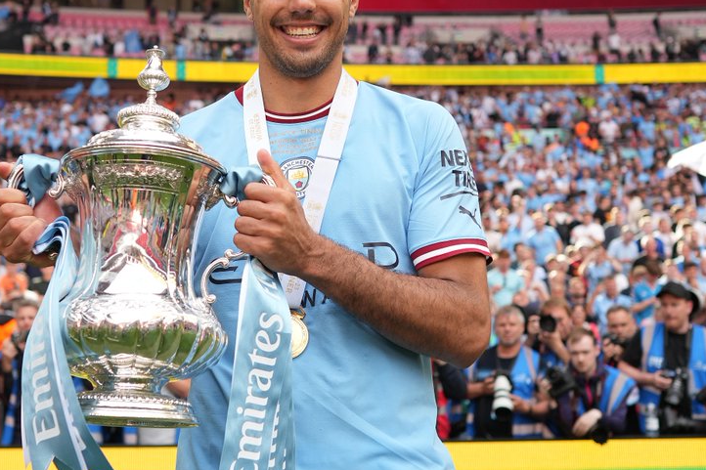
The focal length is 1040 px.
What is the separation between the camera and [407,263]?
1690mm

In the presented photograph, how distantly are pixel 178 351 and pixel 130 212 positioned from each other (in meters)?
0.24

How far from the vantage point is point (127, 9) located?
3318 cm

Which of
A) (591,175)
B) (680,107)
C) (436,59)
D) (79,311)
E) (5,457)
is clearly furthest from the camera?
(436,59)

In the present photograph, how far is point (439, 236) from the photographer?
1649 millimetres

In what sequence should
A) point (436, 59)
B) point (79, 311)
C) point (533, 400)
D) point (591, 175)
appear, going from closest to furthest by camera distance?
point (79, 311) → point (533, 400) → point (591, 175) → point (436, 59)

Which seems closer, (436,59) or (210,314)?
(210,314)

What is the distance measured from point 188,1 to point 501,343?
95.4ft

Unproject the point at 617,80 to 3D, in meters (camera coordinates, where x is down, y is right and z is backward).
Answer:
(-4.16, 7.12, -27.75)

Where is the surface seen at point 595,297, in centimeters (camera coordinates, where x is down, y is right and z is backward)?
(57, 220, -946)

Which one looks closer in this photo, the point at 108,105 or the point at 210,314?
the point at 210,314

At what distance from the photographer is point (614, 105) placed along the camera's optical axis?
24074mm

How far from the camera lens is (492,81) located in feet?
91.2

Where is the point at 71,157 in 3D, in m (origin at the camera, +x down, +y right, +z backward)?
(-0.12, -0.42, -1.56)

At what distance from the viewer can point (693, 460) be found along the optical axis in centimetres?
417

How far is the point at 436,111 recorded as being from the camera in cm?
180

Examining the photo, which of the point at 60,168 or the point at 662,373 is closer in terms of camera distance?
the point at 60,168

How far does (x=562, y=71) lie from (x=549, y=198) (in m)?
13.2

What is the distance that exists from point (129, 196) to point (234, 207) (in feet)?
0.53

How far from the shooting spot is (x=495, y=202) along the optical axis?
15387mm

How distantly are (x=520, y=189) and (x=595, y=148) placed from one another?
23.9 feet

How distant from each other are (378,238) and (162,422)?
445 millimetres

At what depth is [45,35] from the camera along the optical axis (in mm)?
28288
